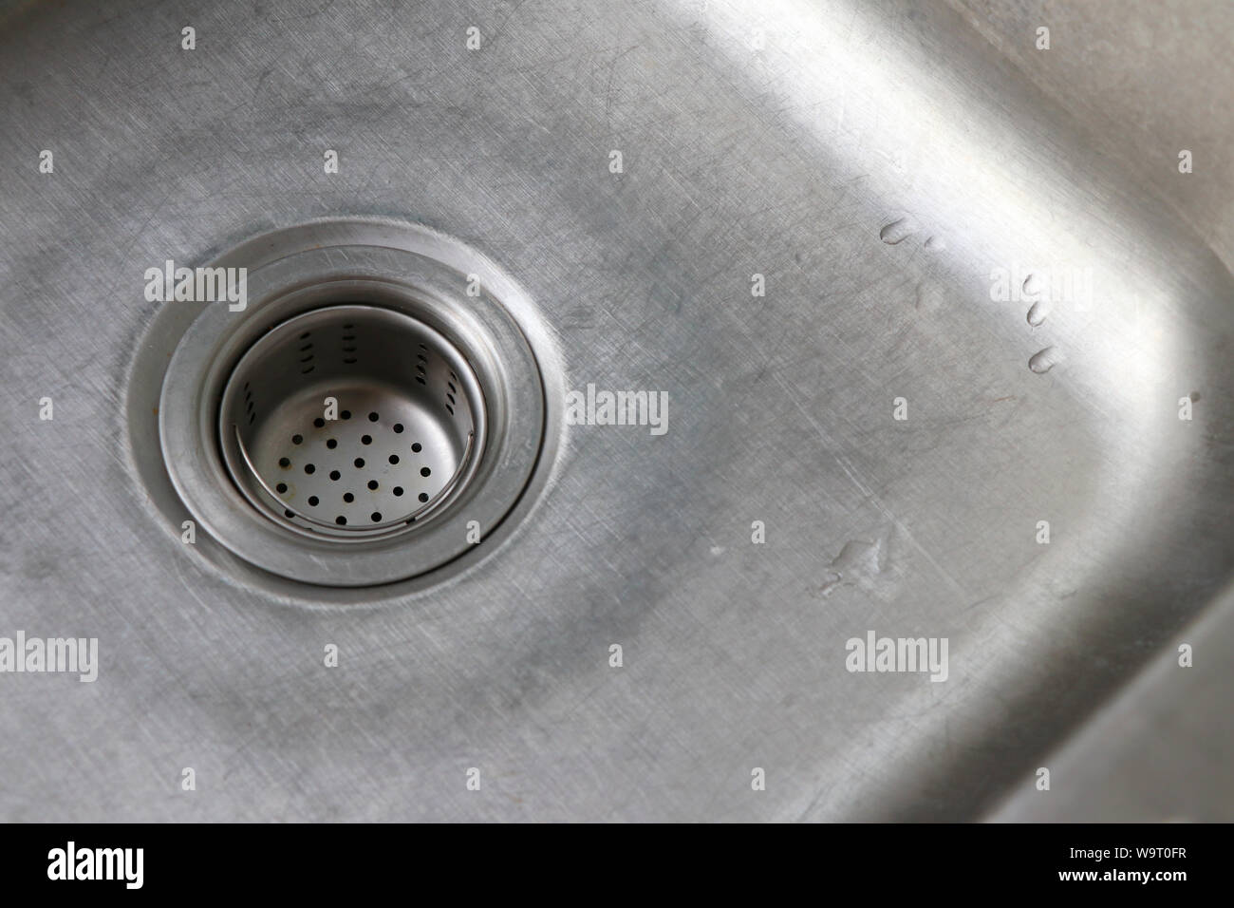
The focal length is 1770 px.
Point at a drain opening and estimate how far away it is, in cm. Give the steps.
Position in the image: (352, 422)
Endpoints: (218, 431), (482, 411)
Size in the image = √((482 - 218)² + (431 - 411)²) = 265 px
Physical size ≈ 7.8 cm
Distance from the camera = focal length × physical size / size in the image = 1770 × 7.8 / 265 = 52.1 cm
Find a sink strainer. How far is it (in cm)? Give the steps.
Position in the image: (357, 407)
Endpoints: (160, 444), (553, 367)
Size in the image = √((553 - 160)² + (444 - 367)²) = 400 px
Physical size ≈ 11.3 cm
Distance from the camera = focal length × physical size / size in the image = 1770 × 11.3 / 400 = 50.0 cm
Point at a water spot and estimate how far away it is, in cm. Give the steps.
Position in the image: (862, 565)
Endpoints: (821, 592), (889, 546)
Size in the image = √((889 - 821)² + (592 - 546)²) = 82 px
Physical size ≈ 2.3 cm
Distance from the camera = focal length × physical size / size in the image = 1770 × 2.3 / 82 = 49.6 cm
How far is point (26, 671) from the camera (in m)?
0.46
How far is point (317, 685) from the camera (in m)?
0.47
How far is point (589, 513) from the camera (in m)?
0.49
